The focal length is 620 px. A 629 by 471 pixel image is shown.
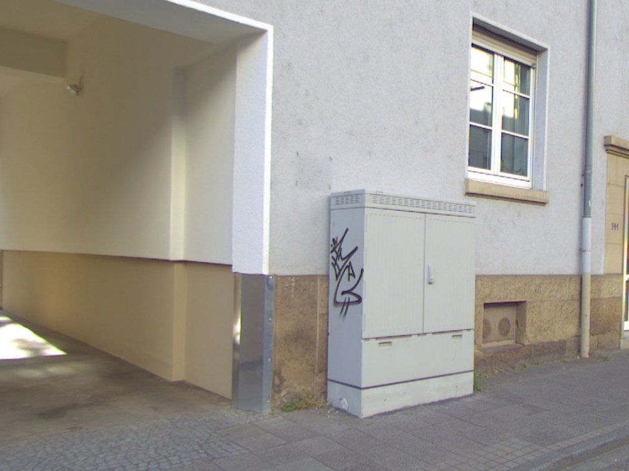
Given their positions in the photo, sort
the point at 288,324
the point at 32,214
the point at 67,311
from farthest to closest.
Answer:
the point at 32,214 > the point at 67,311 > the point at 288,324

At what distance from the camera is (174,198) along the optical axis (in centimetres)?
656

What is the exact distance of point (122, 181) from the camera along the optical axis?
7736mm

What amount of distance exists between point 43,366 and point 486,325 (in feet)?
16.2

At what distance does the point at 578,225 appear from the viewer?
7.83 meters

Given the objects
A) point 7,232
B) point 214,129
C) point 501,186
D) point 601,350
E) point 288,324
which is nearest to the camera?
point 288,324

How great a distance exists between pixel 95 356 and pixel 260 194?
369cm

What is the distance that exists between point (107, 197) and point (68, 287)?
2.33 metres

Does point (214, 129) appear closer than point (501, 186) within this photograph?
Yes

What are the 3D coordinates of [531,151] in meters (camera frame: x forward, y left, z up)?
(7.53, -2.74, 1.03)

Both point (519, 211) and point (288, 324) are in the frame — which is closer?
point (288, 324)

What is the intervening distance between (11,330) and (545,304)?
25.8 ft

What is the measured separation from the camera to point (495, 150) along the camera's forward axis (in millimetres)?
7147

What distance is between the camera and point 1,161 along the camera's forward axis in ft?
44.8

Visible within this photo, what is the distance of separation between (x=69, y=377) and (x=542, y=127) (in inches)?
236

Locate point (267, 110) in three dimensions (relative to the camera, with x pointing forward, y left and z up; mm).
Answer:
(5249, 366, 988)

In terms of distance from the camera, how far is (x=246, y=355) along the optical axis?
5291 millimetres

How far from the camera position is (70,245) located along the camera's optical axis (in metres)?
9.51

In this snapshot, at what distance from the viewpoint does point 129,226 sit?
7.53 metres

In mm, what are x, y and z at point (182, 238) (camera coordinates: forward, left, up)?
(6568, 1301, -38)

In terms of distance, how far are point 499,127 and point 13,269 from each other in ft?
33.1

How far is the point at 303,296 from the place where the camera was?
541 cm

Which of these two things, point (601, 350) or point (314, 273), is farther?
point (601, 350)
